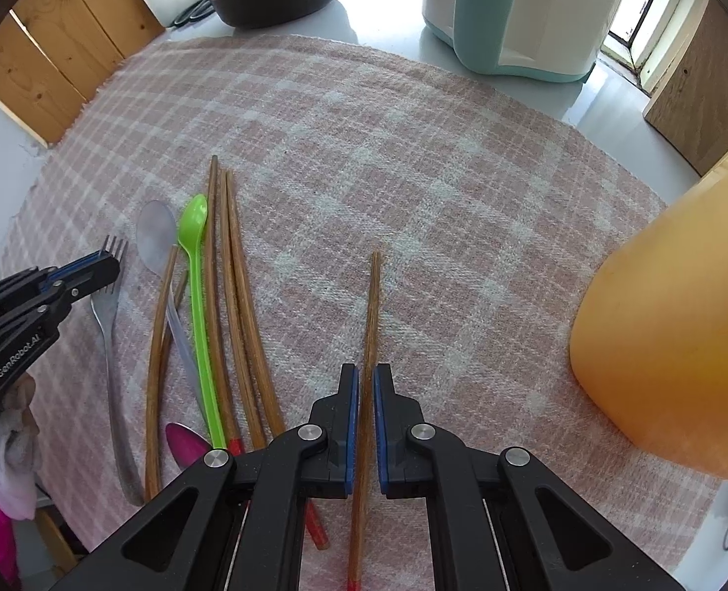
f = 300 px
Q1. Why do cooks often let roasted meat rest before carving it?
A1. Resting helps the meat hold on to its juices when it is cut.

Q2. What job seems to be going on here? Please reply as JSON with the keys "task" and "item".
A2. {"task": "picking up or arranging utensils", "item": "chopstick"}

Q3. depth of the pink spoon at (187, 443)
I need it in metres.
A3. Estimated at 0.119 m.

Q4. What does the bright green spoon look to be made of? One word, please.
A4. Plastic

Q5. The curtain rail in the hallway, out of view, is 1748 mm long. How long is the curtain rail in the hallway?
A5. 1748 mm

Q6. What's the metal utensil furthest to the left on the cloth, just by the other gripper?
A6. It is a fork.

